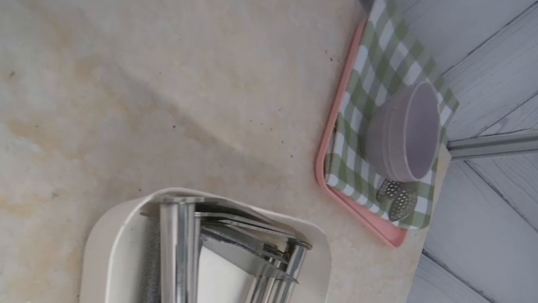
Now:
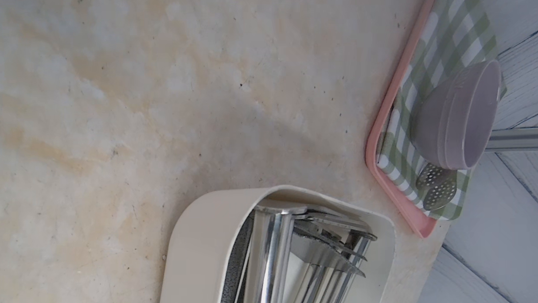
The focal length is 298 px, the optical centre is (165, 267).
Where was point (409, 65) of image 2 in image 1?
[346, 93]
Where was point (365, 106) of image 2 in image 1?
[308, 132]
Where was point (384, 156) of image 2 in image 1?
[333, 175]
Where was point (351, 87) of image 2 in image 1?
[289, 117]
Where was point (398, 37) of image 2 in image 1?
[333, 69]
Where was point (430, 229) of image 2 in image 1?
[402, 238]
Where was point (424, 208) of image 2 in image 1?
[390, 219]
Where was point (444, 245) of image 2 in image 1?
[425, 254]
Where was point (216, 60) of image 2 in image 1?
[146, 108]
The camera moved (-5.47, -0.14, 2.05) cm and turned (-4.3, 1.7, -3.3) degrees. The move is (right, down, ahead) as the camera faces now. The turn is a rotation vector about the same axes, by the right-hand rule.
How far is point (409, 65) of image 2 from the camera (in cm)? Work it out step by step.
Match in image 1: (346, 93)
Lens distortion: small, but non-square pixels can throw off triangulation
Depth by eye ≈ 35.1 cm
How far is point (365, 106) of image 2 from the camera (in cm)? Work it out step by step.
Match in image 1: (308, 132)
Lens distortion: small, but non-square pixels can throw off triangulation
Depth by eye ≈ 35.1 cm
